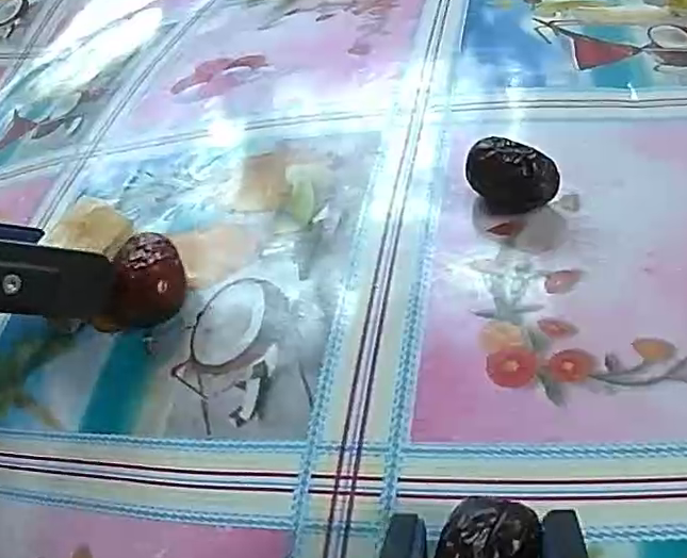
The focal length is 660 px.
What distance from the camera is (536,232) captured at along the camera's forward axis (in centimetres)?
17.8

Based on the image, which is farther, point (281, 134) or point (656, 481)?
point (281, 134)

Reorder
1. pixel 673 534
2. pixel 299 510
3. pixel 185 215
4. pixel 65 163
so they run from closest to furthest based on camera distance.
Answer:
pixel 673 534
pixel 299 510
pixel 185 215
pixel 65 163

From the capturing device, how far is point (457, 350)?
157 millimetres

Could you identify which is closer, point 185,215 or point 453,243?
point 453,243

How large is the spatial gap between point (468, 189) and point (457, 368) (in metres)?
0.07

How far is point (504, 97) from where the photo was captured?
23.0 cm

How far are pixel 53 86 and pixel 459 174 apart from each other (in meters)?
0.28

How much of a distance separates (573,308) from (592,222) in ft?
0.11

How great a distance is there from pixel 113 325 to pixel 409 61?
6.22 inches

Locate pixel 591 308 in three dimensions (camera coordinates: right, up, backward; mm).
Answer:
(61, -7, -155)

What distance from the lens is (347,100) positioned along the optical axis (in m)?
0.25

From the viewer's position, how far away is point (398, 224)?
0.19 metres

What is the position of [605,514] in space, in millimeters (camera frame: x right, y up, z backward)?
(52, -47, -118)

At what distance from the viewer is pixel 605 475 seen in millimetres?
124

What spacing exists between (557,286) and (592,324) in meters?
0.01

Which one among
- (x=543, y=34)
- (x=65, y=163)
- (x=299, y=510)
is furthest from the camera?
(x=65, y=163)

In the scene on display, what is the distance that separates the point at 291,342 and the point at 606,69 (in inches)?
6.33

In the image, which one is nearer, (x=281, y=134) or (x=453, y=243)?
(x=453, y=243)

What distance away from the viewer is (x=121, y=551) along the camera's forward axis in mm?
143

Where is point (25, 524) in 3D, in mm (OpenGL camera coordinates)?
(-90, -62, -155)

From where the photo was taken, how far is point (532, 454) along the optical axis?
13.3cm

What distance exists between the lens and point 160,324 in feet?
0.63
